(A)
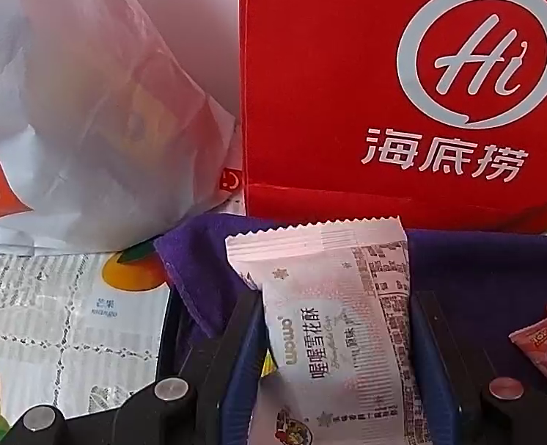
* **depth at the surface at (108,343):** 10.0 inches
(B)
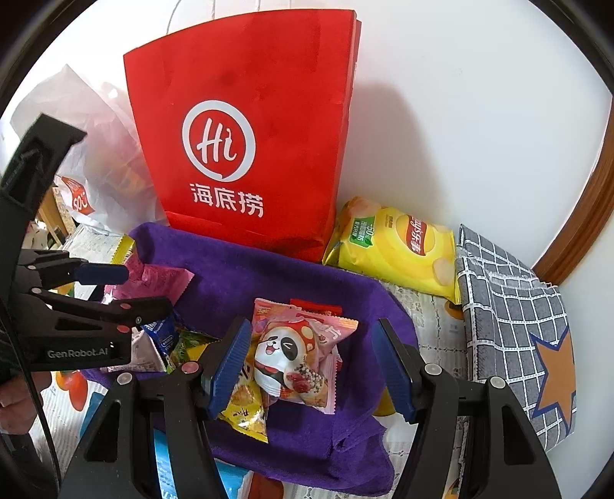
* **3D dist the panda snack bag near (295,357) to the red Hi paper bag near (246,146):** 6.6 inches
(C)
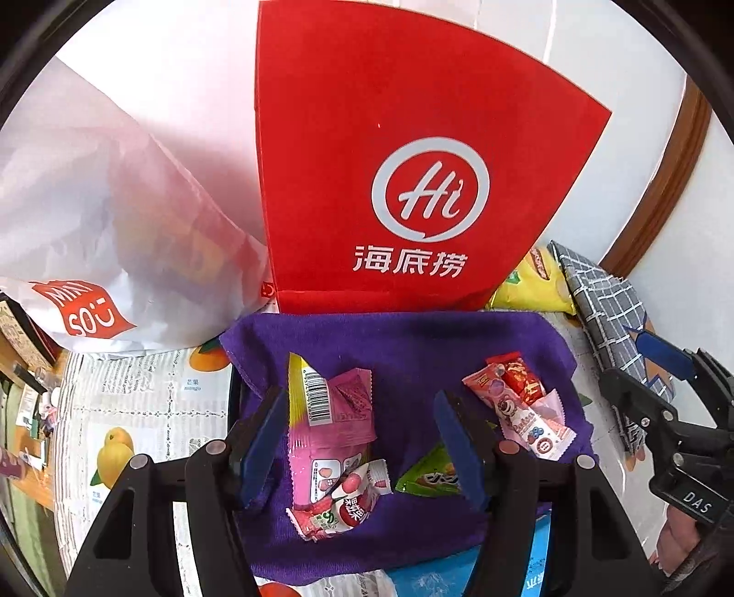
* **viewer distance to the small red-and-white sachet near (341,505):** 5.8 inches
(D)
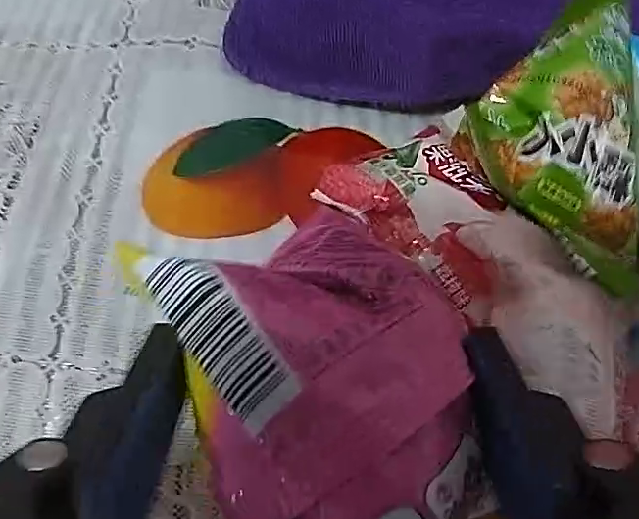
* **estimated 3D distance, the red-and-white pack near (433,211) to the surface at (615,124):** 2.2 inches
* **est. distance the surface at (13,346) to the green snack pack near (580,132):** 6.3 inches
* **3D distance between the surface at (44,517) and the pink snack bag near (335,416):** 1.8 inches
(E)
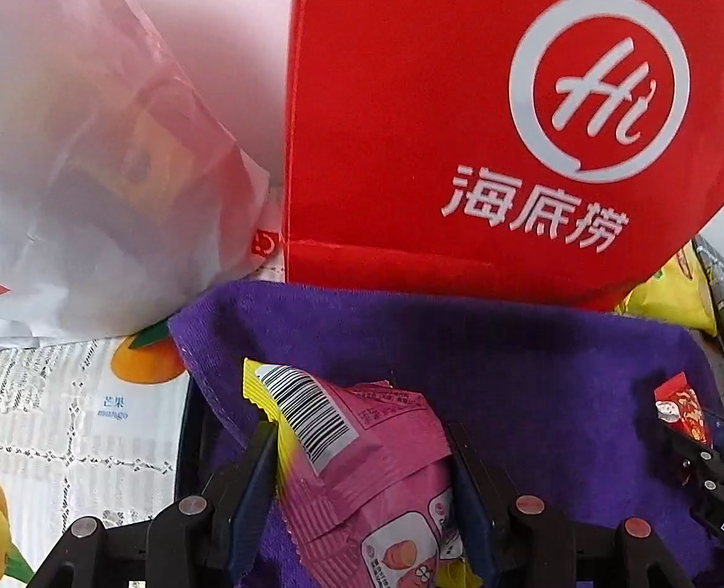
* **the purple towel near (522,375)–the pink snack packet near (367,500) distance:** 5.7 inches
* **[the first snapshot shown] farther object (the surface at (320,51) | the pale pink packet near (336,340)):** the surface at (320,51)
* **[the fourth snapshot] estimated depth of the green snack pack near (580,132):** 5.7 inches
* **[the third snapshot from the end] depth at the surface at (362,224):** 7.4 inches
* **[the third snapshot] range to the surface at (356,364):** 10.1 inches
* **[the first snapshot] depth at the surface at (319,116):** 8.7 inches
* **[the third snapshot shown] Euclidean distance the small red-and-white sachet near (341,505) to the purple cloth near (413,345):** 6.6 inches
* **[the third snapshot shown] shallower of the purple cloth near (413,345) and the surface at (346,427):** the surface at (346,427)
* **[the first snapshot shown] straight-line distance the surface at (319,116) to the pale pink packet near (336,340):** 5.4 inches
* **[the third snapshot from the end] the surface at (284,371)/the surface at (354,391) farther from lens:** the surface at (284,371)
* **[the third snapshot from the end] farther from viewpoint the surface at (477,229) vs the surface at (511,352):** the surface at (511,352)
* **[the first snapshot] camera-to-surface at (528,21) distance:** 6.3 inches
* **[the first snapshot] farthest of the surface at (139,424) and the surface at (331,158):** the surface at (331,158)
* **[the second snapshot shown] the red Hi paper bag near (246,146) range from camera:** 7.0 inches
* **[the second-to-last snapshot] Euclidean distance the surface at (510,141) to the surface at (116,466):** 4.8 inches
